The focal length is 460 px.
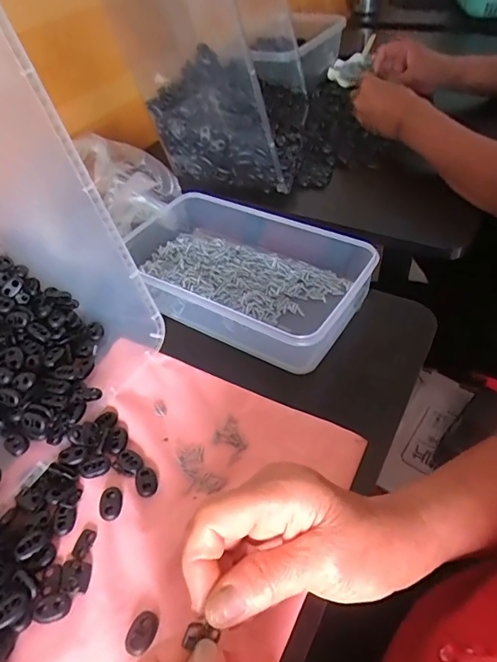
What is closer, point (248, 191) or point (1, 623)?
point (1, 623)

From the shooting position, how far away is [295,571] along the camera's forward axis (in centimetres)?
21.5

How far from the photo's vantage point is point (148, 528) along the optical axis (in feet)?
0.99

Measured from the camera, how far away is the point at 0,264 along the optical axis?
16.05 inches

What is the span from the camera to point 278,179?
540 mm

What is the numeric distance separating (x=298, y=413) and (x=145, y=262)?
23.9cm

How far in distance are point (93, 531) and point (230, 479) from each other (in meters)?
0.10

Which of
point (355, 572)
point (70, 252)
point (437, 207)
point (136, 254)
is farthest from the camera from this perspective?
point (437, 207)

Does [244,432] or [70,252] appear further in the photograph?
[70,252]

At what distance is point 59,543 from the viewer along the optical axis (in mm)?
301

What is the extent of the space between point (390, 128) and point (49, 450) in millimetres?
558

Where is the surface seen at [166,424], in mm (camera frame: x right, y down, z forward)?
(-65, 73, 360)

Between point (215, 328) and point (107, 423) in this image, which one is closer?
point (107, 423)

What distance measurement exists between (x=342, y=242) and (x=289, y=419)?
7.11 inches

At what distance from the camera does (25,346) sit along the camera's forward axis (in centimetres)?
38.2

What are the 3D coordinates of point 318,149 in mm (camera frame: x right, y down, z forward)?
(95, -247, 624)

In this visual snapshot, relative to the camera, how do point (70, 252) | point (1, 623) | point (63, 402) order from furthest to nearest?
1. point (70, 252)
2. point (63, 402)
3. point (1, 623)

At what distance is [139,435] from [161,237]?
235mm

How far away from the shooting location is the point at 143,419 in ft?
1.19

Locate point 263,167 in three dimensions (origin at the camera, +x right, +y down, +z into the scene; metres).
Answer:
(0.017, -0.193, 0.540)

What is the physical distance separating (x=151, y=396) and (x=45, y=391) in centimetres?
8.1

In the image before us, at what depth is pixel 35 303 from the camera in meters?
0.40

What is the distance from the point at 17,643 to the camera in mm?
263
